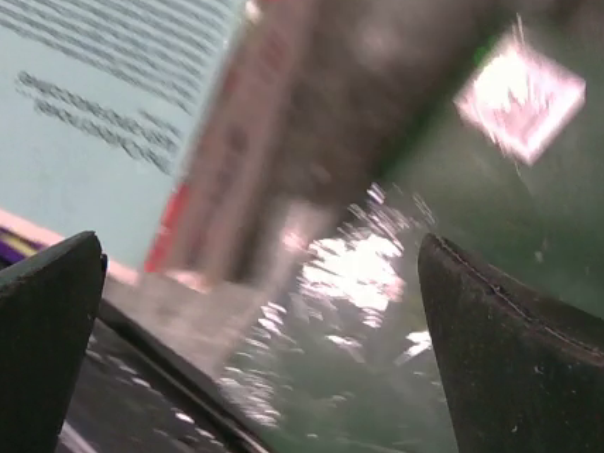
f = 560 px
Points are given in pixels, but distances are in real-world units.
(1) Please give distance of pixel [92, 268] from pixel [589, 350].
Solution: 11.1 centimeters
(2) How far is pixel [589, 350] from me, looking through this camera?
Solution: 7.6 centimeters
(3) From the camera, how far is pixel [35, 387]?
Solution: 11.1 centimeters
